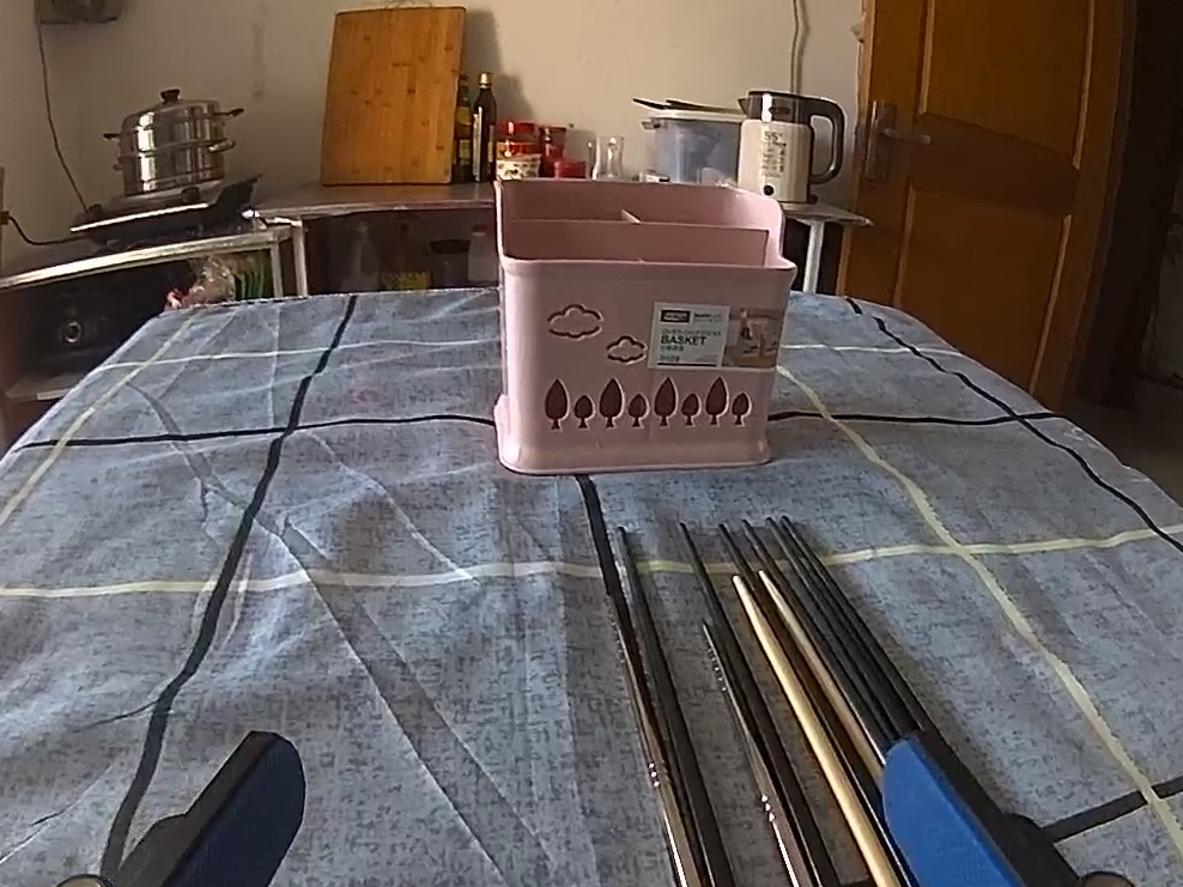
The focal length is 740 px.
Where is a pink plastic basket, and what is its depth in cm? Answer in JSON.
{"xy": [641, 298], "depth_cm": 33.9}
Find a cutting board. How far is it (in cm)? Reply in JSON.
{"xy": [395, 61], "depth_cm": 138.2}
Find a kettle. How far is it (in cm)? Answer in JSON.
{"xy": [774, 141], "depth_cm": 123.9}
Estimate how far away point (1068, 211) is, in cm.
146.1
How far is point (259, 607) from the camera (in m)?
0.268
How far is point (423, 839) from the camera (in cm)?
18.8
